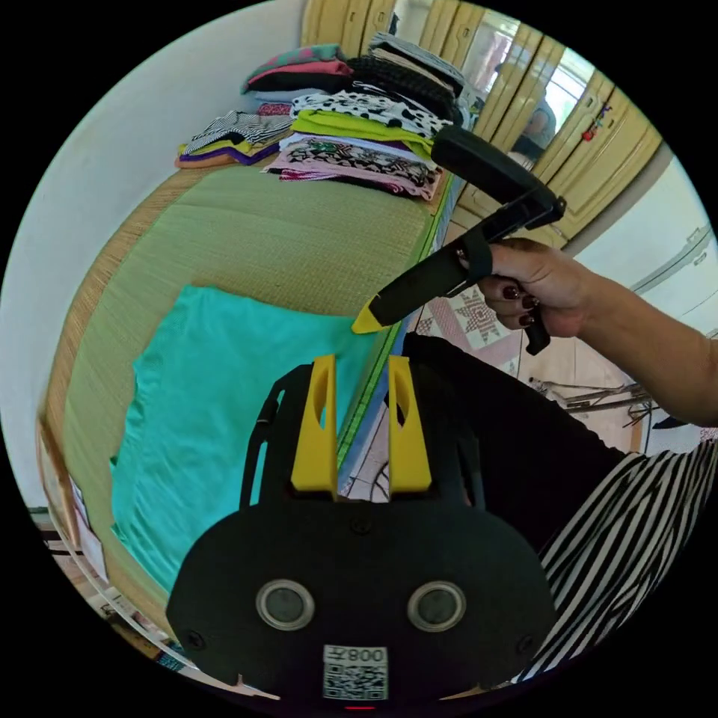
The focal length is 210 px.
the point at (x=290, y=244) camera range:
61.9 centimeters.
lens-to-point at (x=179, y=427) distance:
42.0 centimeters.
the point at (x=301, y=260) camera depth:
60.9 centimeters.
the point at (x=179, y=427)–the point at (x=253, y=211) distance:
80.4 centimeters.
range to the point at (x=189, y=473):
38.3 centimeters.
